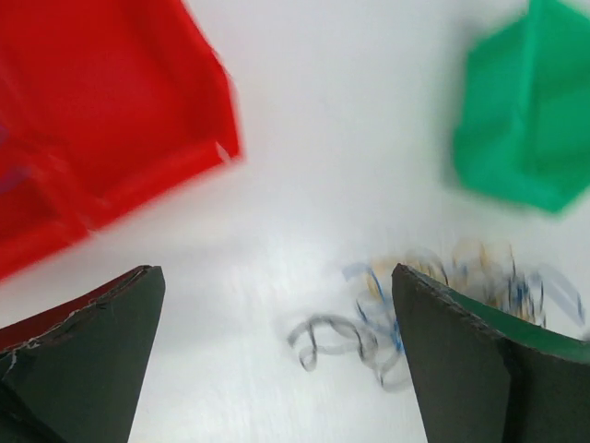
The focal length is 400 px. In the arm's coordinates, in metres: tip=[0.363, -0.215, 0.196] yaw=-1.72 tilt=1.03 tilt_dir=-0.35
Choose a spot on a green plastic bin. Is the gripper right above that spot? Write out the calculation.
Green plastic bin: pixel (539, 126)
Spot straight below the gripper: (206, 274)
Gap right in the picture ≈ 0.362 m
Gap up in the picture ≈ 0.164 m
Picture right, in the arm's axes = (cos(yaw), sin(yaw)) = (cos(-1.72), sin(-1.72)) = (-0.149, -0.989)
Picture up, in the arm's axes = (-sin(yaw), cos(yaw)) = (0.989, -0.149)
Move = gap right × picture right + gap up × picture up = 0.362 × (-0.149, -0.989) + 0.164 × (0.989, -0.149) = (0.108, -0.382) m
Goal = tip + move = (0.363, -0.215) + (0.108, -0.382) = (0.471, -0.597) m
Length of the move = √(0.108² + (-0.382)²) = 0.397 m
Lined up (within 0.02 m)? 0.397 ≥ 0.02, so no
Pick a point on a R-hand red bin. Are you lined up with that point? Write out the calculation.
R-hand red bin: pixel (58, 110)
Spot straight below the gripper: (206, 274)
Gap right in the picture ≈ -0.113 m
Gap up in the picture ≈ 0.120 m
Picture right, in the arm's axes = (cos(yaw), sin(yaw)) = (cos(-1.72), sin(-1.72)) = (-0.149, -0.989)
Picture up, in the arm's axes = (-sin(yaw), cos(yaw)) = (0.989, -0.149)
Move = gap right × picture right + gap up × picture up = -0.113 × (-0.149, -0.989) + 0.120 × (0.989, -0.149) = (0.136, 0.094) m
Goal = tip + move = (0.363, -0.215) + (0.136, 0.094) = (0.499, -0.121) m
Length of the move = √(0.136² + 0.094²) = 0.165 m
Lined up (within 0.02 m)? 0.165 ≥ 0.02, so no
